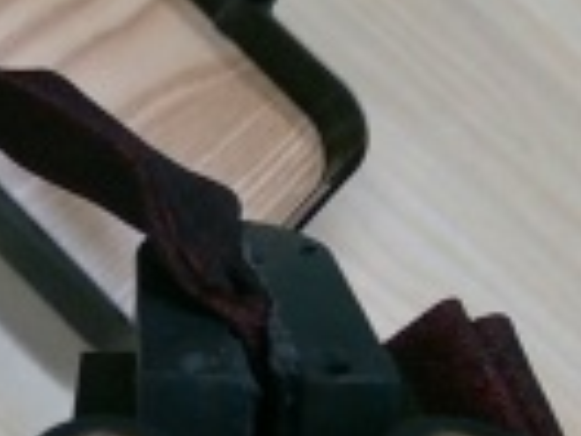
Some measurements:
From the viewpoint of this shot, is the spot at (160,288) under 50 millimeters away? True or false?
Answer:
False.
distance camera the spot at (552,121)
Answer:
Approximately 357 millimeters.
Is the spot at (407,284) farther from the camera than the spot at (336,416)? True or false?
Answer:
True.
Would the spot at (239,262) be more than 200 millimeters from the camera in this shot? True or false?
Answer:
False.
whats closer to the camera the spot at (134,28) or the spot at (165,323)
Answer:
The spot at (165,323).
Judging from the image, how far is the spot at (160,288) from the spot at (239,262)?
Answer:
Approximately 8 millimeters.
